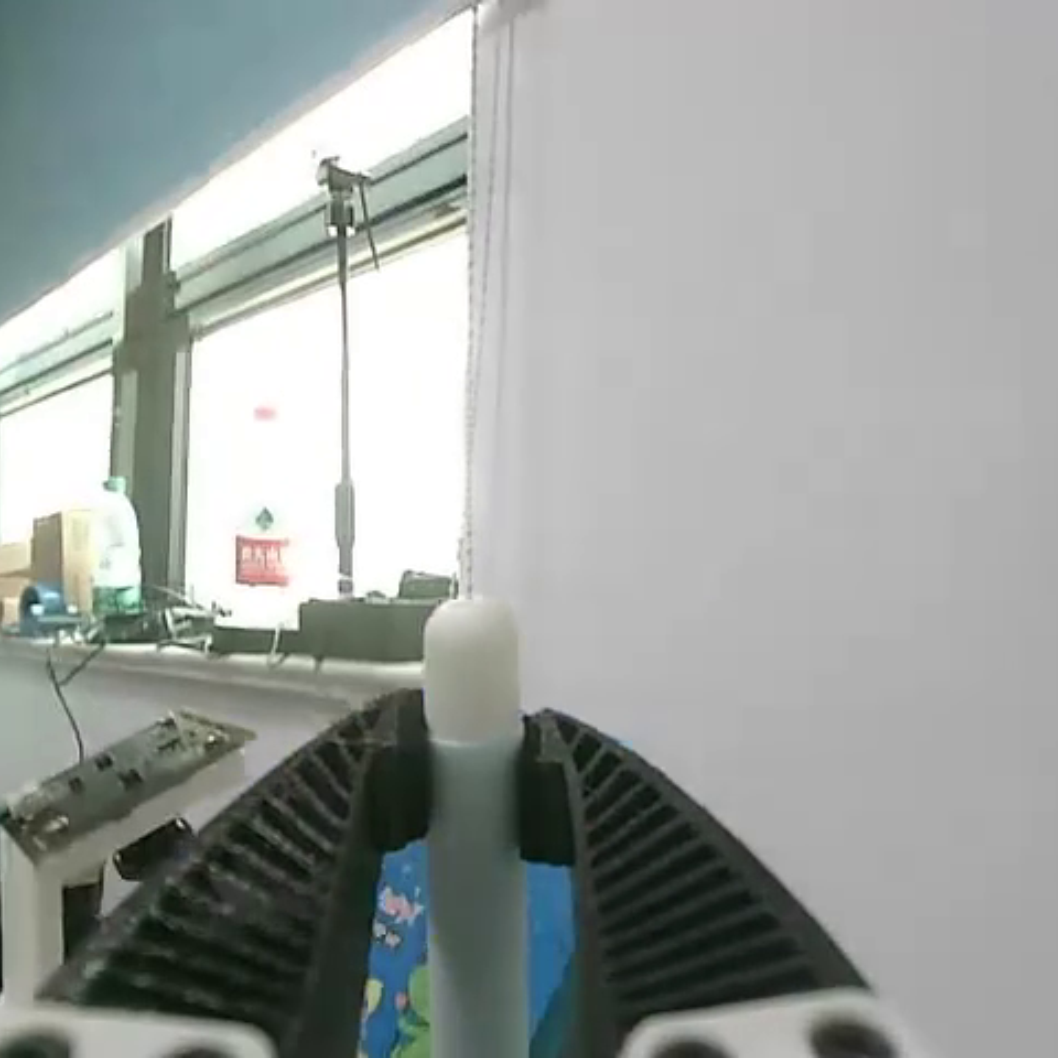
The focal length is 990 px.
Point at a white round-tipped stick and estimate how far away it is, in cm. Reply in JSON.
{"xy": [477, 884], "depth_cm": 12.6}
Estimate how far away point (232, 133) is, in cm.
116.5
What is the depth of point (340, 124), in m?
1.163
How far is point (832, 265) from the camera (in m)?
0.563
